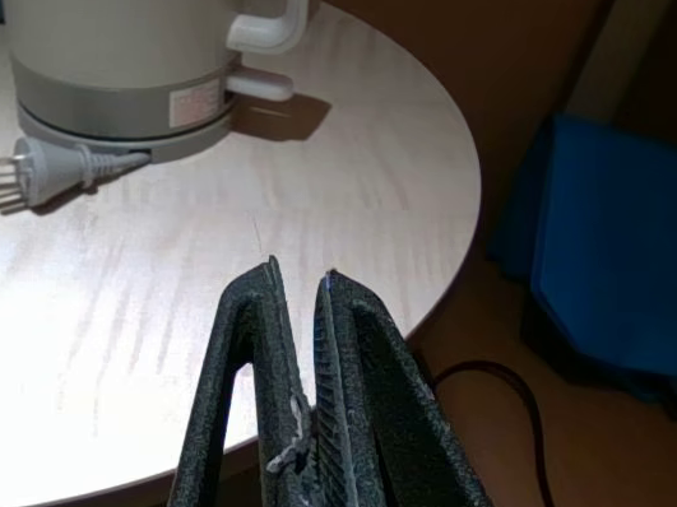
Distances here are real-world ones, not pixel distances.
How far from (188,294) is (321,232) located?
8.3 cm

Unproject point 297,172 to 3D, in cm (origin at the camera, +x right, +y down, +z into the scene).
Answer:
(-2.5, -4.6, 47.8)

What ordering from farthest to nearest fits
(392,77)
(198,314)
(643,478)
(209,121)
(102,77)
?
1. (643,478)
2. (392,77)
3. (209,121)
4. (102,77)
5. (198,314)

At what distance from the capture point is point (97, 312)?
1.226 ft

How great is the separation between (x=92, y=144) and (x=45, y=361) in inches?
6.35

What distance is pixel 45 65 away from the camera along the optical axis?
446mm

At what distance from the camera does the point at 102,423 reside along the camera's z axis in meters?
0.32

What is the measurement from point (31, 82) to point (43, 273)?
13.3 cm

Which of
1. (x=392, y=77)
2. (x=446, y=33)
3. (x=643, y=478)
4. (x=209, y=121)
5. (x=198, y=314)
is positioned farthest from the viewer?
(x=446, y=33)

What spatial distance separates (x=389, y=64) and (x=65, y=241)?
28.2cm

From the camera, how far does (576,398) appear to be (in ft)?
2.59

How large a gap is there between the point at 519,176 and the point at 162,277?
22.49 inches

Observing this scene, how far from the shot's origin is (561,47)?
0.89 meters

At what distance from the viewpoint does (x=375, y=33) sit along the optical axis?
634mm

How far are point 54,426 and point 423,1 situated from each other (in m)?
0.64

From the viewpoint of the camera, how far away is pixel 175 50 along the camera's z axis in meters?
0.44

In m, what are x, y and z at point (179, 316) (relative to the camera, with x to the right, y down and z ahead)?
(-0.074, 0.029, 0.375)

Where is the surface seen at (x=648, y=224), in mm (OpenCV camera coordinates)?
(292, -25, 819)

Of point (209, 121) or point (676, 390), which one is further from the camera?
point (676, 390)

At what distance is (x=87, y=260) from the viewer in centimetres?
40.2

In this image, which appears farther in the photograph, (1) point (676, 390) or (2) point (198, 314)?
(1) point (676, 390)

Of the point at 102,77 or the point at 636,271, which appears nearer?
the point at 102,77

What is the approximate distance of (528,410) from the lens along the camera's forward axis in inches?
30.25
